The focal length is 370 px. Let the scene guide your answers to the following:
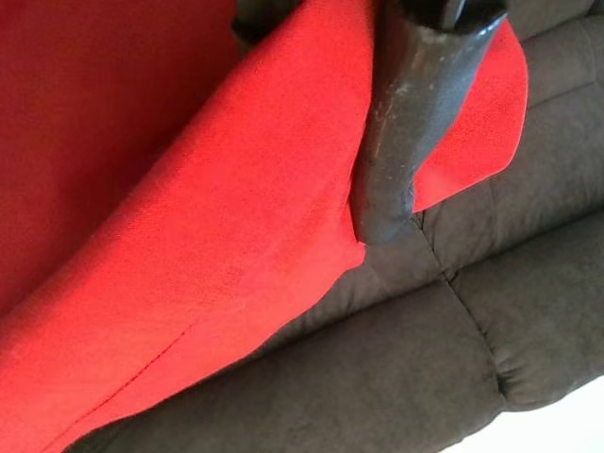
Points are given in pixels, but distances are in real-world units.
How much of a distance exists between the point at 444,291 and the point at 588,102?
39.8cm

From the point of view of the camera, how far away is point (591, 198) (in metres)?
0.590

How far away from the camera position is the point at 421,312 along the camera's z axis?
0.552m

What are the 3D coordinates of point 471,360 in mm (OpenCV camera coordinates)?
(236, 185, 523)

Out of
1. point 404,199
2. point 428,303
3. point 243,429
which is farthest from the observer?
point 428,303

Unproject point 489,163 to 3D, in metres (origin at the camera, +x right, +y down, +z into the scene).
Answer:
(0.046, -0.016, 0.092)

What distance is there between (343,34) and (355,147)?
0.054ft

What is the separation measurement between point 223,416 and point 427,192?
486 millimetres

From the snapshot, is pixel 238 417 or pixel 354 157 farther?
pixel 238 417

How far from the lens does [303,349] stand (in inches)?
20.99

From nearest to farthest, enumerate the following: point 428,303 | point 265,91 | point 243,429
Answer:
point 265,91 < point 243,429 < point 428,303

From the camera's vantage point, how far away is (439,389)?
502 mm

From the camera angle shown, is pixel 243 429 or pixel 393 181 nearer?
pixel 393 181

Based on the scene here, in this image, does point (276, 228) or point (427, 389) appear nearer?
point (276, 228)

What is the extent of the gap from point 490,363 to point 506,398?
0.062 meters

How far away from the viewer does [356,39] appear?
52 millimetres

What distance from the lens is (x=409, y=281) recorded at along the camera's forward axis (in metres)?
0.583

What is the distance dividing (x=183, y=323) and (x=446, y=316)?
1.796ft

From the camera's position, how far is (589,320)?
0.513 metres

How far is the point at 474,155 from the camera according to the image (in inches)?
3.48

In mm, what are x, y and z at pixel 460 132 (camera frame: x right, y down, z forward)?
(35, -22, 84)

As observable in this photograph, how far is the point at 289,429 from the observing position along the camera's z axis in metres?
0.474

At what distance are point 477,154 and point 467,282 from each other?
0.544m
